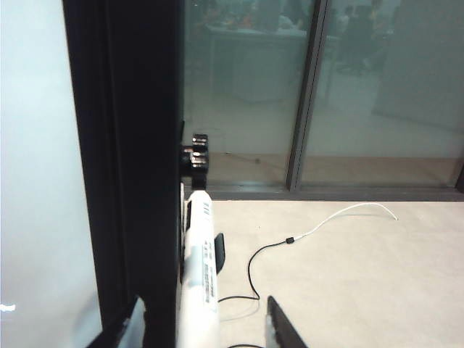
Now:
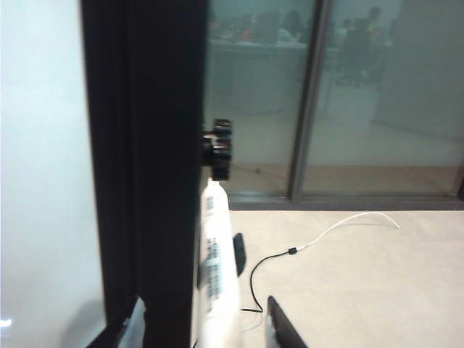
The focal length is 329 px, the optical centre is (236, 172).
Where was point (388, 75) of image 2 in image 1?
[389, 65]
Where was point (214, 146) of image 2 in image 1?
[192, 160]
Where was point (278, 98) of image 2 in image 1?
[278, 88]
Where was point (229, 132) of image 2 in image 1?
[206, 147]
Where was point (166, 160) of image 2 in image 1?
[145, 175]
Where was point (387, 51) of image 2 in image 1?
[389, 40]
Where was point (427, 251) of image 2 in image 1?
[423, 241]
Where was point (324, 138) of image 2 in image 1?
[324, 128]
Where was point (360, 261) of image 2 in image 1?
[357, 250]
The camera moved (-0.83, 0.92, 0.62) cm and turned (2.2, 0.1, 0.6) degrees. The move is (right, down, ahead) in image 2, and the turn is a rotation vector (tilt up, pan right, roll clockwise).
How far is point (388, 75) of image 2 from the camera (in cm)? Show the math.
Match in image 1: (389, 65)
Lens distortion: small
Without the rotation = (389, 65) rotated by (-2.2, -0.1, -0.6) degrees = (385, 77)
Shift in x = 385 - 388 = -3 px, too small to triangulate
Depth by eye ≈ 159.6 cm
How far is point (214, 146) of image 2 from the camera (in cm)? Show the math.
Match in image 1: (192, 160)
Lens distortion: small
Without the rotation = (192, 160) rotated by (-2.2, -0.1, -0.6) degrees = (191, 173)
Shift in y = 173 - 146 = 27 px
Pixels from centre = 173 - 172 = 1 px
Depth = (focal length * move down - pixels from centre * move ahead) / shift = (329 * 0.92 - 1 * 0.62) / 27 = (302.68 - 0.62) / 27 = 302.06 / 27 = 11.2 cm
